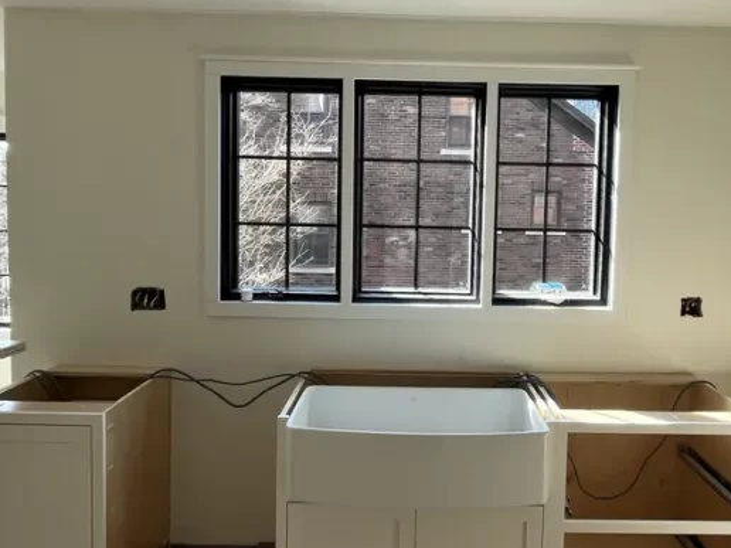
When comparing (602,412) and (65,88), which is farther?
(65,88)

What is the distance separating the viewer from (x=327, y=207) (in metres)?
2.72

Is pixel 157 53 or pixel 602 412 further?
pixel 157 53

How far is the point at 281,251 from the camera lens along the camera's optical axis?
277 centimetres

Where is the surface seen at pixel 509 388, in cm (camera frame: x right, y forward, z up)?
(59, 245, -46)

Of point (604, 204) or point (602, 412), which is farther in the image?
point (604, 204)

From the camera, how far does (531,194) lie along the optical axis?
263cm

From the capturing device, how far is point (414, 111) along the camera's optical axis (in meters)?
2.62

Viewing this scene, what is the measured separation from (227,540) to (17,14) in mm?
2362

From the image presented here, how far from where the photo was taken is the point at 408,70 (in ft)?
8.21

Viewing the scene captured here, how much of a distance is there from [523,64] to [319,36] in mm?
861

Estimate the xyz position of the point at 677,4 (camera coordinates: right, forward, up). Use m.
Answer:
(1.18, 2.13, 1.01)

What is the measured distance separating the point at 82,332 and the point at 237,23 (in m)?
1.45

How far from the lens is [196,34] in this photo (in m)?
2.54

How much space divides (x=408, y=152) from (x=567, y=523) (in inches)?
62.0

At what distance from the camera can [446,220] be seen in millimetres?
2689

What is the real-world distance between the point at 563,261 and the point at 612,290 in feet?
0.83

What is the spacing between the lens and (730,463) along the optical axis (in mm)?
2194

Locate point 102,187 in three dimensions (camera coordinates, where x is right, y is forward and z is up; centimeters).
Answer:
(-108, 264, 37)

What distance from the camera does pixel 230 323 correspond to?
2.69 m

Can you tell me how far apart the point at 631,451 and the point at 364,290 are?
135 cm
